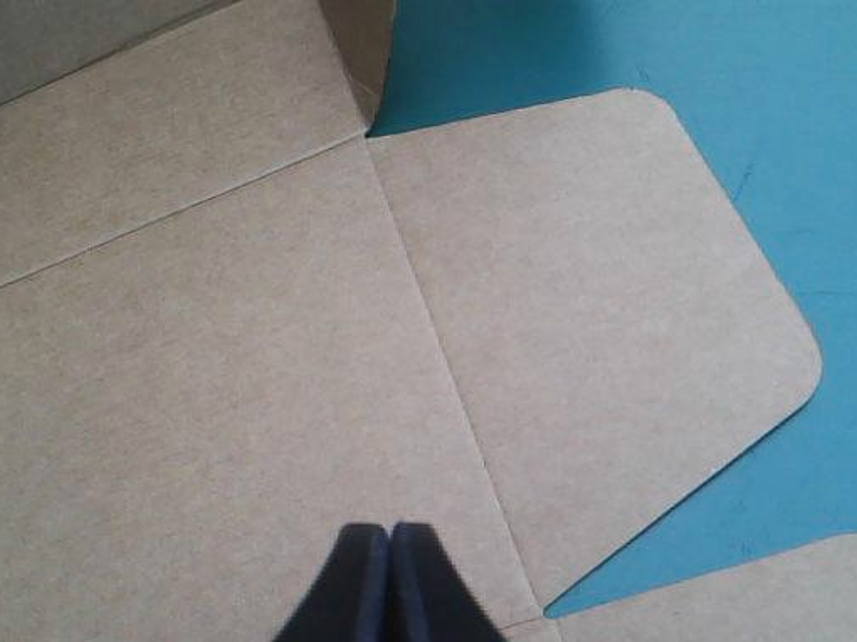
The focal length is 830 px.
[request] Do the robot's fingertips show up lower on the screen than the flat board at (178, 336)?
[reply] Yes.
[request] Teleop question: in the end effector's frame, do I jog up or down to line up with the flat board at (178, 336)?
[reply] The gripper should go down.
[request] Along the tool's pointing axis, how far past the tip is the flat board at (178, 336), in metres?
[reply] Roughly 0.178 metres ahead of the tips.
